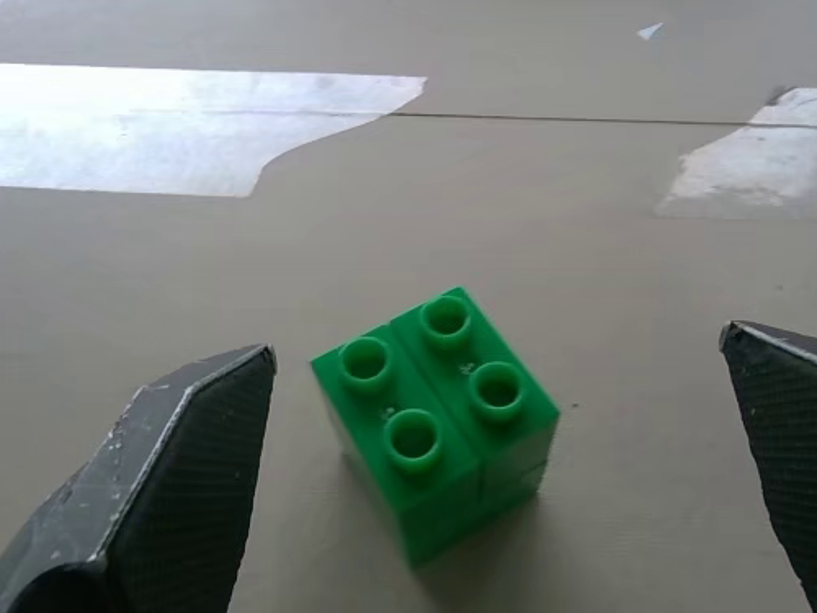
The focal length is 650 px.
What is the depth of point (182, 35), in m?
0.250
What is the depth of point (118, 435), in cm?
6.7
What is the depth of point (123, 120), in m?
0.219
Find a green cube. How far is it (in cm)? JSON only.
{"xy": [445, 422], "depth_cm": 10.7}
